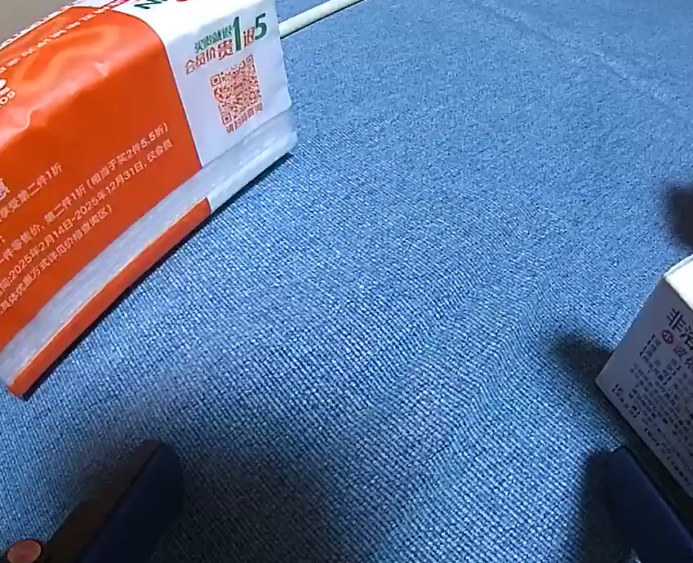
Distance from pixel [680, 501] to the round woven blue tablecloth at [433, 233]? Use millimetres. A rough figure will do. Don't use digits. One hundred nine millimetres.
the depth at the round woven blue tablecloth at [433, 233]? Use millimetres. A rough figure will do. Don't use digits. One hundred fifty-eight millimetres.
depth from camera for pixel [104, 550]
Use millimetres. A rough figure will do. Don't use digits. Seventy-one millimetres.
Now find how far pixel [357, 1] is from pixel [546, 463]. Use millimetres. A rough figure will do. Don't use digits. Two hundred ninety-six millimetres.
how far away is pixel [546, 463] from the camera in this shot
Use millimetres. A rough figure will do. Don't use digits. One hundred nine millimetres.
